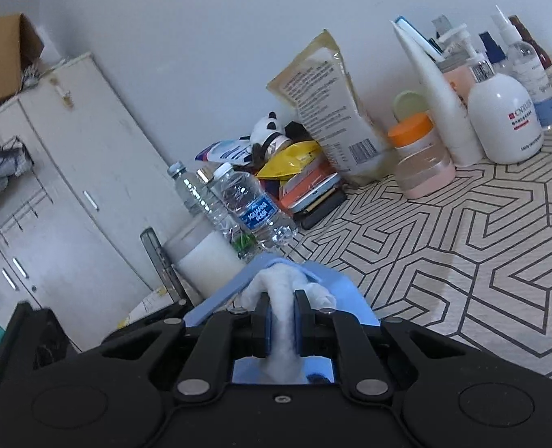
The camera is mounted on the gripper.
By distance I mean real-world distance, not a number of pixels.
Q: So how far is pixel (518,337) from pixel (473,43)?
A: They're about 29.7 cm apart.
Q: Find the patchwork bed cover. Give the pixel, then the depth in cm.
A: This image doesn't seem to have a patchwork bed cover in it.
